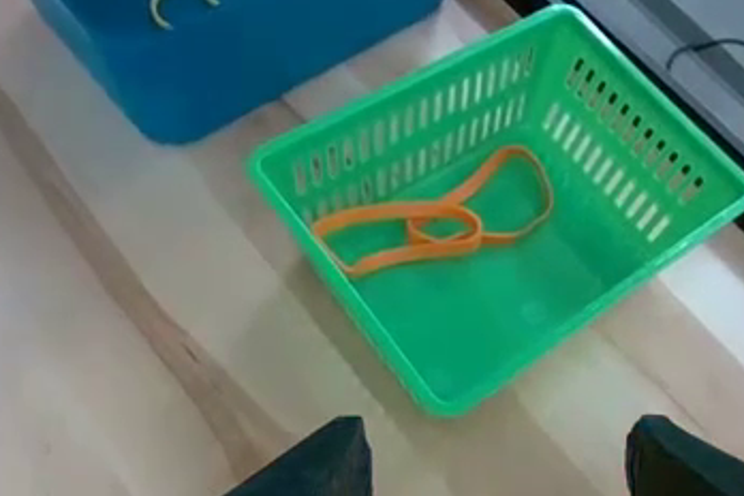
I need to point straight at the green basket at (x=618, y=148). How much left/right, how much up/down (mm)? Roughly is fine. Number only. Positive means right and down.
Answer: [+62, -25]
How far ahead of your fingertips is the green basket, counting only the way the gripper faces (mm)? Roughly is fine. Number only.
Answer: 203
